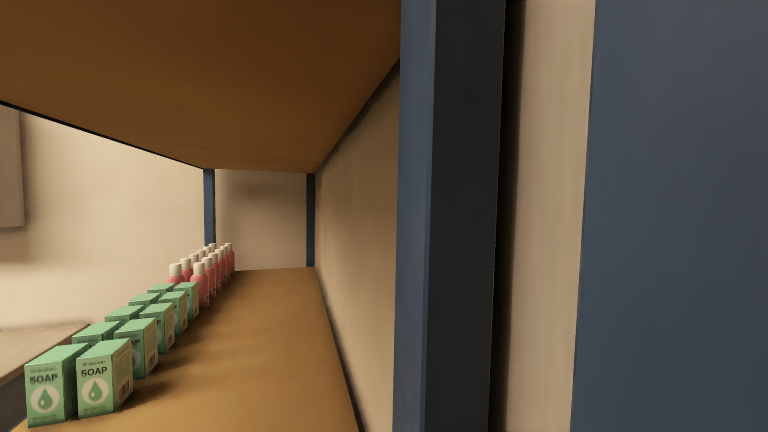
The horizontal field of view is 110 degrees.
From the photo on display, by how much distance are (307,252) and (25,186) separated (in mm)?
1065

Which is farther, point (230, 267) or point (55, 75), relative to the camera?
point (230, 267)

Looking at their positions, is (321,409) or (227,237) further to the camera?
(227,237)

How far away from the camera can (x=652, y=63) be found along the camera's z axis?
40 millimetres

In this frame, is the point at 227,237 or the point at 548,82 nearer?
the point at 548,82

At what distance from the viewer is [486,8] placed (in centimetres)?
11.0

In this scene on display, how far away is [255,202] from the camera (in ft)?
4.17

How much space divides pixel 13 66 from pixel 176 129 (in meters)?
0.23

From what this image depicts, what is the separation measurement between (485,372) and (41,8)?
344 mm

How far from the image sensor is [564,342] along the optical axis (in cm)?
10.0

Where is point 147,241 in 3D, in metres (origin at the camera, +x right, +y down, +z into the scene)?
(-1.007, 0.109, 1.148)

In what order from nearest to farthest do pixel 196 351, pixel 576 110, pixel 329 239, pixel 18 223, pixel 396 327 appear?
pixel 576 110 < pixel 396 327 < pixel 196 351 < pixel 329 239 < pixel 18 223

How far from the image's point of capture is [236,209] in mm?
1246

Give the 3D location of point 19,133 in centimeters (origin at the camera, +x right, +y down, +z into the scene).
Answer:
(-135.7, -30.7, 100.4)

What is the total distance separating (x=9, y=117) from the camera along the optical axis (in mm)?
969

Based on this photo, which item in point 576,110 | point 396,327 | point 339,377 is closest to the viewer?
point 576,110

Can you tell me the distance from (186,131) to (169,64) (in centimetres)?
30.3

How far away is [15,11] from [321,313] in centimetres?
71.1

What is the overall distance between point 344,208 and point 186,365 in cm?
42.1

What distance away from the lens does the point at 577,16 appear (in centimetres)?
9.5

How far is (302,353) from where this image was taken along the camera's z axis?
1.831 ft

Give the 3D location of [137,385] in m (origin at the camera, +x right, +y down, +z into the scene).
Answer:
(-0.416, 0.286, 0.455)

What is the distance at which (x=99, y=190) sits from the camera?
42.84 inches
